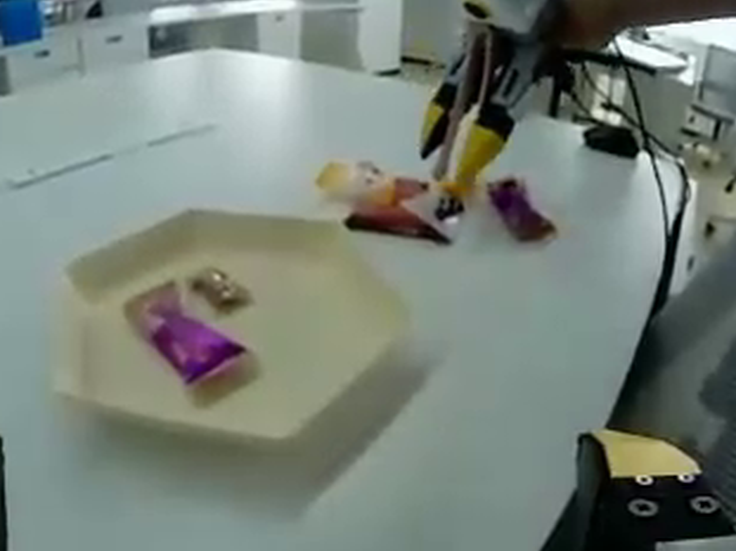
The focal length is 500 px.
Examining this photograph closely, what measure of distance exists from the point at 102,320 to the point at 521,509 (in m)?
0.264

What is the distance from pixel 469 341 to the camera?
313 mm

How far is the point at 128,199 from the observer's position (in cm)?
44.3

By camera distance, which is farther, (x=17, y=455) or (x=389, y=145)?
(x=389, y=145)

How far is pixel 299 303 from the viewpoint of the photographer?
0.324 m

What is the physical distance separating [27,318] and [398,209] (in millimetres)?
310

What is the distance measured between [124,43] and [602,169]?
2.469 m

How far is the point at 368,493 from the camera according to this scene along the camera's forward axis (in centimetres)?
21.7

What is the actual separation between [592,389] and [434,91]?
2.422 feet

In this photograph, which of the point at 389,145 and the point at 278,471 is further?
the point at 389,145

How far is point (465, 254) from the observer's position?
402 mm

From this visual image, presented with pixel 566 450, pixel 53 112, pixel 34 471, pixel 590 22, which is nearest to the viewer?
pixel 34 471

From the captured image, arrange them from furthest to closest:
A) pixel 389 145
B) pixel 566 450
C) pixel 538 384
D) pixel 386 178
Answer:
pixel 389 145, pixel 386 178, pixel 538 384, pixel 566 450

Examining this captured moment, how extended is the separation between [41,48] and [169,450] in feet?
7.989

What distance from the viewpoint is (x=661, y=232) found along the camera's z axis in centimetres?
46.8

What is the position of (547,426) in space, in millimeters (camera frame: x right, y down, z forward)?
(101, 84, 257)

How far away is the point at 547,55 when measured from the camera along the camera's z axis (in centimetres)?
36.6

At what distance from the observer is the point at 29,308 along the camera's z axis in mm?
292

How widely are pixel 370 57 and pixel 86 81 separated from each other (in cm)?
382.9

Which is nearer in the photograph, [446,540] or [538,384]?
[446,540]

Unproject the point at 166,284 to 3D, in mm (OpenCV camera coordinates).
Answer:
(-127, 8, 301)

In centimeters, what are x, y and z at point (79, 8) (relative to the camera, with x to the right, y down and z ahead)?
(-237.4, -224.0, 325.3)

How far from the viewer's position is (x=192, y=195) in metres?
0.460
